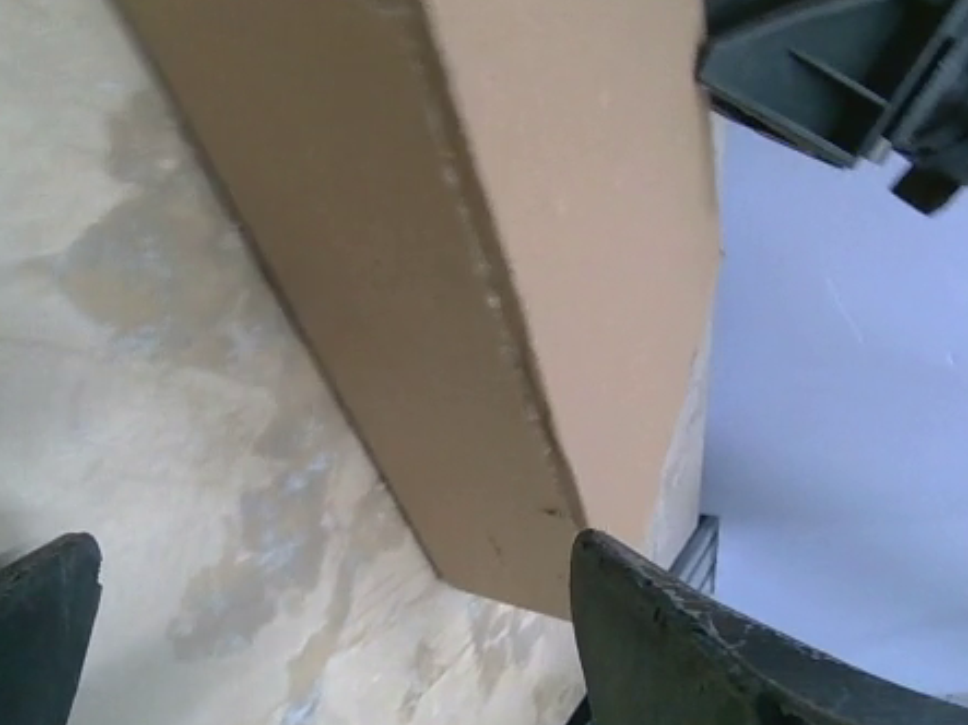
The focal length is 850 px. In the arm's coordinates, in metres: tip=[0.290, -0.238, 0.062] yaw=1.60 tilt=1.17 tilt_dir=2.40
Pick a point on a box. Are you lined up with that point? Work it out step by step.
Box: pixel (440, 103)
Where the gripper would land, going straight down: (127, 517)
Offset right in the image: about 0.009 m
Offset up in the image: about 0.077 m
Image right, in the arm's axes = (cos(yaw), sin(yaw)) = (cos(1.60), sin(1.60)) = (-0.029, 1.000)
Image up, in the arm's axes = (-sin(yaw), cos(yaw)) = (-1.000, -0.029)
Move = offset right * image right + offset up * image up = 0.009 * (-0.029, 1.000) + 0.077 * (-1.000, -0.029) = (-0.077, 0.007) m
Target = tip + move = (0.290, -0.238) + (-0.077, 0.007) = (0.213, -0.231) m
Length of the move = sqrt((-0.077)^2 + 0.007^2) = 0.077 m
Lined up (within 0.02 m)? 0.077 >= 0.02, so no
